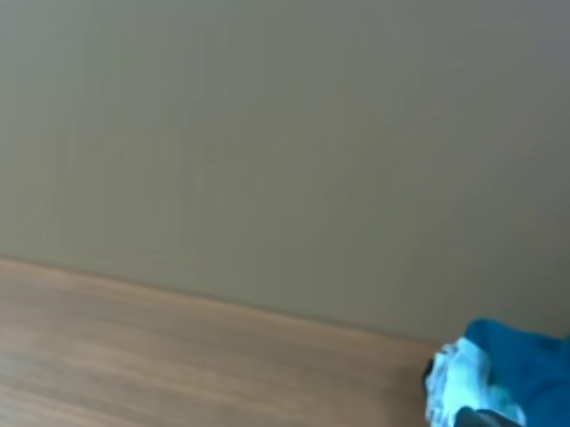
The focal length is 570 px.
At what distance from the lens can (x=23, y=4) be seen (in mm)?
587

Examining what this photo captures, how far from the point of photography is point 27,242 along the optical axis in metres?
0.695

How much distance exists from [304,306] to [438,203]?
7.12 inches

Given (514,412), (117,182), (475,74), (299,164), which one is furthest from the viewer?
(117,182)

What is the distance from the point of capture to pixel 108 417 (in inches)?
17.76

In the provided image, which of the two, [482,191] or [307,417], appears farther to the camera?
[482,191]

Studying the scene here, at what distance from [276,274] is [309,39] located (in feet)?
0.820

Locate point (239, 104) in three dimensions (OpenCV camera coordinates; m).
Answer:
(-0.048, -0.109, 0.581)

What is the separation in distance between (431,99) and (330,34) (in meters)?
0.108

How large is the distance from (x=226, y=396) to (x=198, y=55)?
0.329 m

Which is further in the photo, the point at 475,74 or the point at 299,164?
the point at 299,164

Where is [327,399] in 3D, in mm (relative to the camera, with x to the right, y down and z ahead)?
(36, 165, 517)

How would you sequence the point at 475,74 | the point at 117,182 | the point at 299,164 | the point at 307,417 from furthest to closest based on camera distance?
the point at 117,182 > the point at 299,164 > the point at 475,74 > the point at 307,417

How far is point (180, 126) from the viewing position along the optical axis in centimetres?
60.1

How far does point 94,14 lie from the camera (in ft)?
1.891

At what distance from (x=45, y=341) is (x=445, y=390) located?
36.8cm

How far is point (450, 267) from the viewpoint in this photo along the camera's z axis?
0.600 meters

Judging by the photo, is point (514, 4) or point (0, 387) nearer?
point (0, 387)

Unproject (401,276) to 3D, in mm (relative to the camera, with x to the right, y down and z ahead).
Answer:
(116, 65, 613)

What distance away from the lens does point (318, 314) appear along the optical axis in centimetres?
64.8

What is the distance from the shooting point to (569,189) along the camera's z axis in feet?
1.813

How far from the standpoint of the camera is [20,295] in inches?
24.48

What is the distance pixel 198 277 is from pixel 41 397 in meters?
0.243
